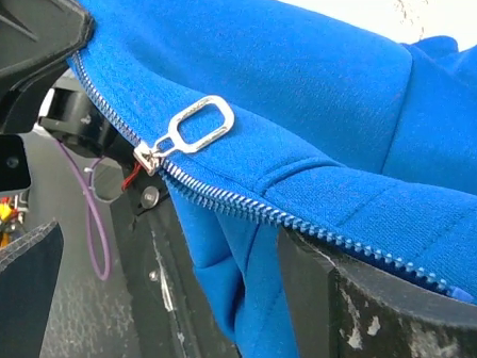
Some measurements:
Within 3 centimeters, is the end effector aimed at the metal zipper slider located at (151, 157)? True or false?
True
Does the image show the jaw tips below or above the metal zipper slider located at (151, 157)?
In the image, the jaw tips are below the metal zipper slider located at (151, 157).
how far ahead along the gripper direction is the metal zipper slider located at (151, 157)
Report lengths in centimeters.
Around 2.1 centimeters to go.
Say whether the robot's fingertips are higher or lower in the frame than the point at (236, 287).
The robot's fingertips are higher in the frame.
